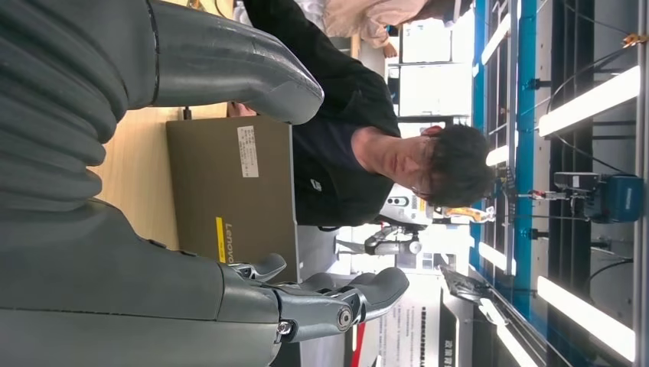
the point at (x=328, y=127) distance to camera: 877 mm.
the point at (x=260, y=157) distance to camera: 502 mm.
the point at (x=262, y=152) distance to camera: 497 mm.
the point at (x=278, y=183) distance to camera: 504 mm.
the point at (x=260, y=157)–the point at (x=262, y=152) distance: 10 mm.
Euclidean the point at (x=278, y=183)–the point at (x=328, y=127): 408 mm.
